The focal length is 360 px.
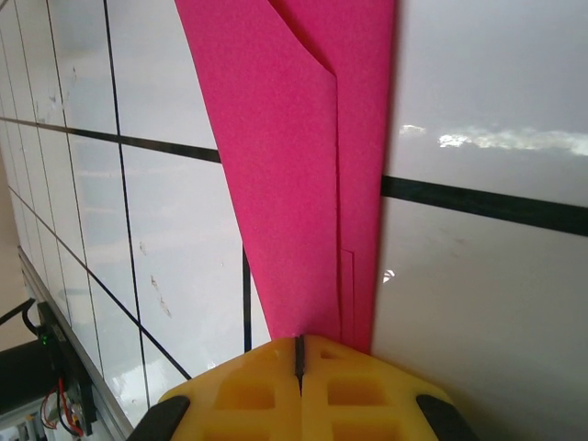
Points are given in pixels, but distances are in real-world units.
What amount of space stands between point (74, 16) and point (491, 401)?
0.773 ft

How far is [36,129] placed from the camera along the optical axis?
314 millimetres

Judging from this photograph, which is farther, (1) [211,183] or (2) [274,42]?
(1) [211,183]

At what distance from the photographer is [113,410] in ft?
0.937

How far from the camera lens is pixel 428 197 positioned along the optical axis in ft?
0.211

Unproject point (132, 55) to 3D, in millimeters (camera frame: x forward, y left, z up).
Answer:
(143, 64, 67)

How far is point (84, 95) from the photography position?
19.7 centimetres

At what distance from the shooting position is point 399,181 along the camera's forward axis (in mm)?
68

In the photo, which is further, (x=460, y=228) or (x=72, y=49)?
(x=72, y=49)

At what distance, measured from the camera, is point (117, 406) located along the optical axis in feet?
0.912

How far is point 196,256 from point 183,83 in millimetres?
60

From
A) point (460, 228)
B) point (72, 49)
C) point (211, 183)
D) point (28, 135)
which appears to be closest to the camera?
point (460, 228)

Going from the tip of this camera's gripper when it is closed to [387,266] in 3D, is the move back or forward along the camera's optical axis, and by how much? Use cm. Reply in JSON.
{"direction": "back", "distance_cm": 2.0}

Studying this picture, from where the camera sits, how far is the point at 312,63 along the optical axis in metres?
0.071

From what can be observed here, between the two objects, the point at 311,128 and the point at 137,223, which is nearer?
the point at 311,128

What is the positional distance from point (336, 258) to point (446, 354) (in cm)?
2.8

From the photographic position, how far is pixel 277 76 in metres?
0.078

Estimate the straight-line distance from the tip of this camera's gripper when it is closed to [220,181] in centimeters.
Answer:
5.7

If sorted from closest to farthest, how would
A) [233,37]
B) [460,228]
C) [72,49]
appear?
1. [460,228]
2. [233,37]
3. [72,49]

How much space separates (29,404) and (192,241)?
1.210ft

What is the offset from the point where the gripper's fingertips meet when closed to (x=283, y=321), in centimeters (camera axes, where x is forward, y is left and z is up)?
(0.2, 0.5, 0.9)

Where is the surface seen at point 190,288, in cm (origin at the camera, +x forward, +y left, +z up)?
(14.3, 4.1, -2.5)

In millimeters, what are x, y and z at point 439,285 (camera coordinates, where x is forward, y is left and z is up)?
(66, -27, -11)

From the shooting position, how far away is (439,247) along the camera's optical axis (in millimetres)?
64

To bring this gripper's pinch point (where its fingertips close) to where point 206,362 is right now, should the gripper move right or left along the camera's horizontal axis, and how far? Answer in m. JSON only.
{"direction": "left", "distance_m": 0.037}

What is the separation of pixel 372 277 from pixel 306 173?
0.085ft

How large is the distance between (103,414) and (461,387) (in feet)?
1.185
